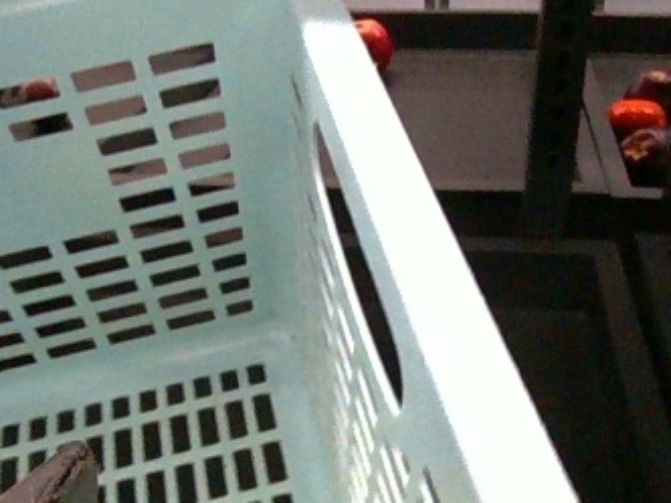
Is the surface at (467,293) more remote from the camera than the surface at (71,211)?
no
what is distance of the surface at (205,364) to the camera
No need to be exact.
I'd say 0.40m.
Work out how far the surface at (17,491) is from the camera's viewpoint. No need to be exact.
Its depth is about 0.09m.
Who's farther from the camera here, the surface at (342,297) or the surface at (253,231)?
The surface at (253,231) is the more distant one.
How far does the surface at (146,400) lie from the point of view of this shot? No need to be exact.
Depth: 0.40m.
